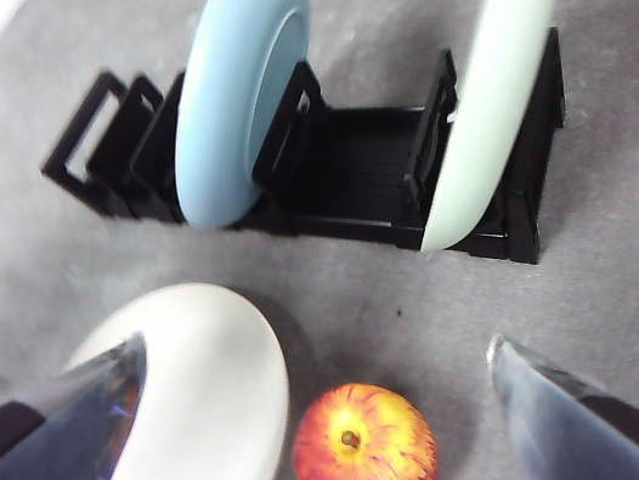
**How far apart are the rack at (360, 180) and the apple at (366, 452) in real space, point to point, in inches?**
8.6in.

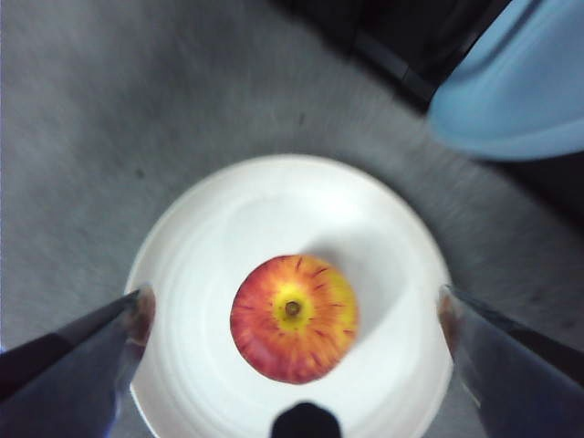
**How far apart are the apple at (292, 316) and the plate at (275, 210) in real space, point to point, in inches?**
3.7in.

